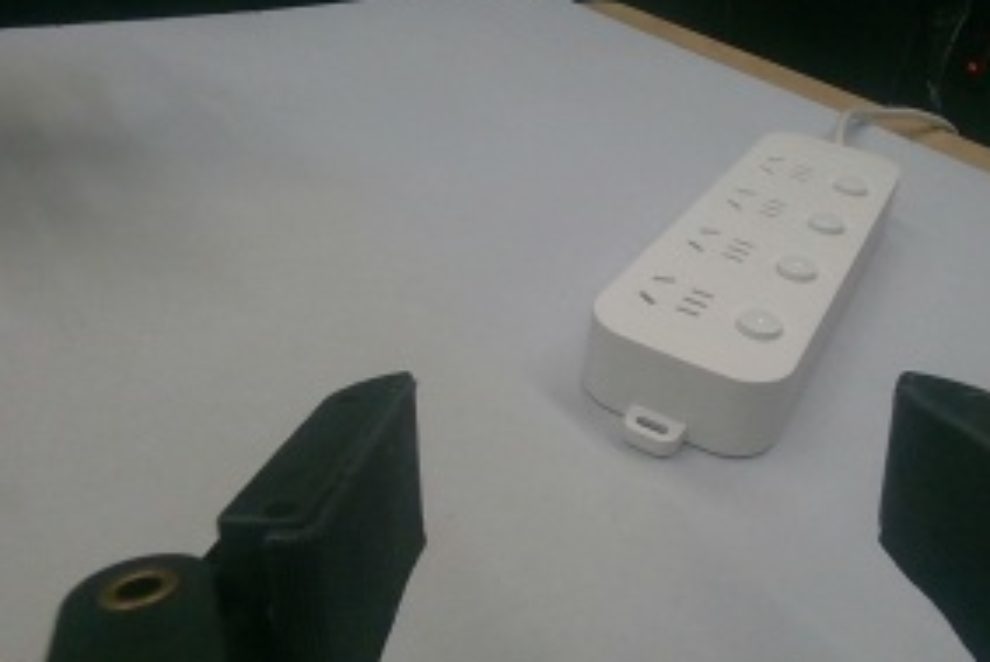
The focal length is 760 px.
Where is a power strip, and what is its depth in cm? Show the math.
Location: (715, 313)
Edge pixels: (649, 248), (822, 333)
Apparent size = sqrt((822 - 649)^2 + (333 - 248)^2) = 193 px
Real size: about 6.7 cm
Depth = focal length * real size / apparent size = 760 * 6.7 / 193 = 26.4 cm
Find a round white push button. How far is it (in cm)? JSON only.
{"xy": [823, 222], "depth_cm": 30.0}
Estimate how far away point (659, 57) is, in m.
0.557
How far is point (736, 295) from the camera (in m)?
0.254
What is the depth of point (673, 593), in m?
0.199
